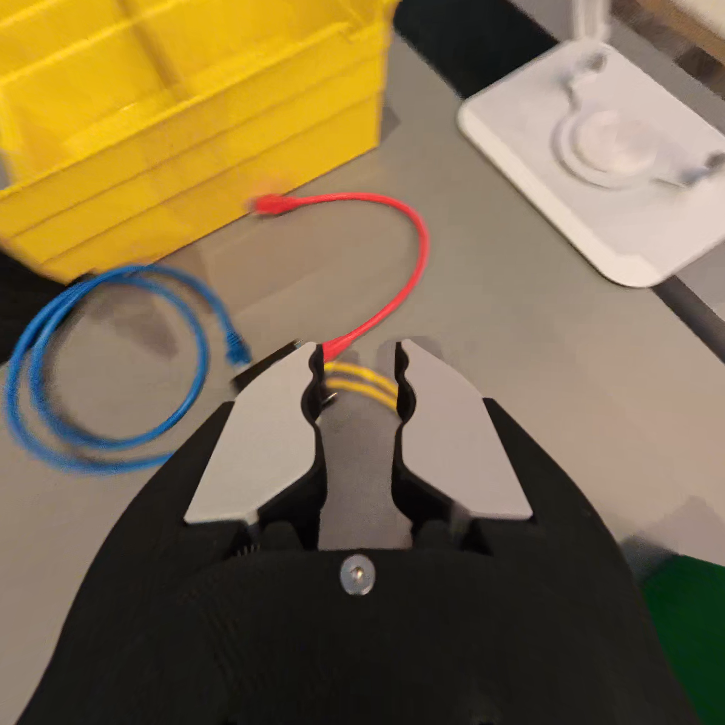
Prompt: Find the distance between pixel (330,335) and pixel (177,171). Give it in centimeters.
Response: About 15.1 cm

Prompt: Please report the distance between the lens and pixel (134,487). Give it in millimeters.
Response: About 227 mm

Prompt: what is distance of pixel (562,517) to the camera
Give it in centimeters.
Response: About 6.2 cm

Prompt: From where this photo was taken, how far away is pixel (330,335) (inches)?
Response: About 9.6 in

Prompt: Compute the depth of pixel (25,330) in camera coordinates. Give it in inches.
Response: About 9.7 in

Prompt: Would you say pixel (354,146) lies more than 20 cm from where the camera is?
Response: Yes

